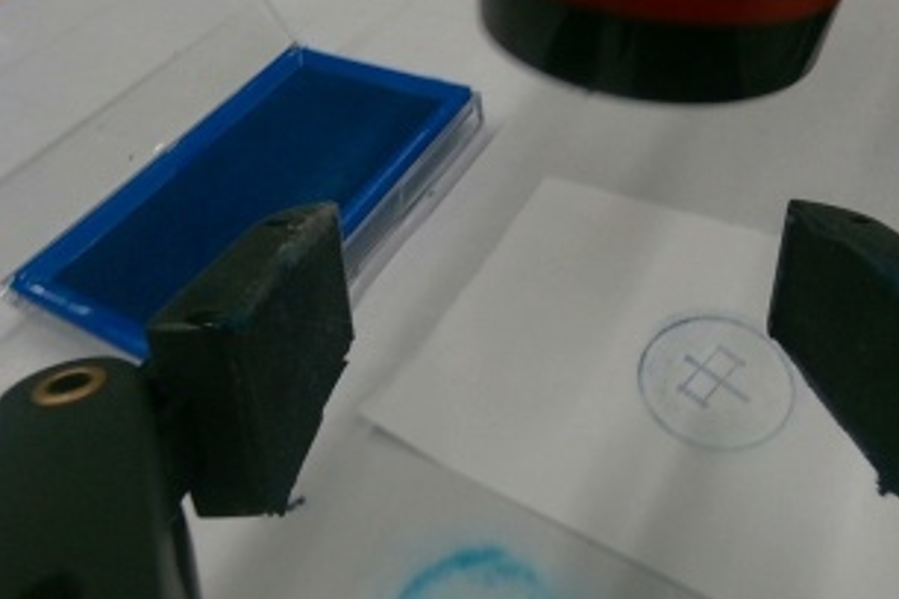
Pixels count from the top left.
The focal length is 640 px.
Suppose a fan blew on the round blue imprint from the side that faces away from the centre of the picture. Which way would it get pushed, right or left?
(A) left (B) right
(A) left
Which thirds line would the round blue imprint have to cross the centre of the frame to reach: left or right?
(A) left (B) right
(A) left
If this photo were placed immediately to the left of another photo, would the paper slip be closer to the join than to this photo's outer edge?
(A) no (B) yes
(B) yes
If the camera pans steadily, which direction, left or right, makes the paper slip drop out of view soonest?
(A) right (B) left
(B) left
